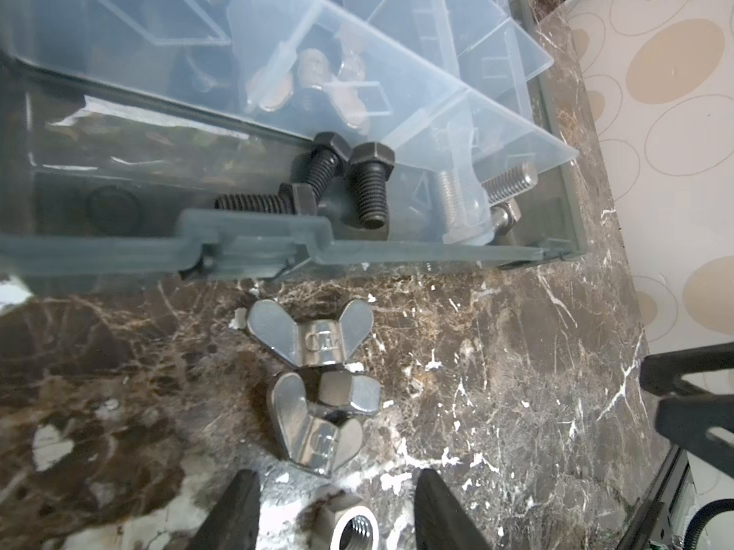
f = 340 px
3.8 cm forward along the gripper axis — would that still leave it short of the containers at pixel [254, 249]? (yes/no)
no
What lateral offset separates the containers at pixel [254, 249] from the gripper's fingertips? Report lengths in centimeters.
left: 2 cm
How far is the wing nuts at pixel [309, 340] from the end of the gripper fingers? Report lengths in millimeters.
50 mm
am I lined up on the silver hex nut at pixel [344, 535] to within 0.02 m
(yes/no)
no
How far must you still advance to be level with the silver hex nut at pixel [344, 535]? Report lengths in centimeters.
2 cm
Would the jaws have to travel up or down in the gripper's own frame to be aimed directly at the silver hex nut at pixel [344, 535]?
down
